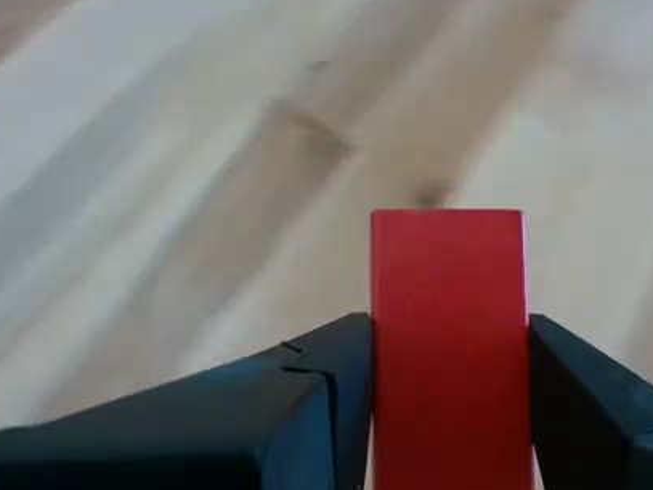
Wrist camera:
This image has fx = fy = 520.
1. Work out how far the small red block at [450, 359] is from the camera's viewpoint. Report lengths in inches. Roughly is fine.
Roughly 4in.
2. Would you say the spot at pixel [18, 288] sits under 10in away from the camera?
yep
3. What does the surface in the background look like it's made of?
Wood, or something wood-patterned
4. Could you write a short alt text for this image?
Red block held between dark gripper fingers over a wood-grained surface.
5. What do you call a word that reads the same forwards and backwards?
A word that reads the same in both directions is called a palindrome.
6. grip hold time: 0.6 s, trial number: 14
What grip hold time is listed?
The listed grip hold time is 0.6 s.
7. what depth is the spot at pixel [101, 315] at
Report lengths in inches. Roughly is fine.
About 7in from the camera.
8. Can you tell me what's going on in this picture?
A dark gripper is holding a red rectangular block between its two fingers above a pale, wood-grained surface.
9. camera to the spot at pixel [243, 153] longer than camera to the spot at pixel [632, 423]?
yep
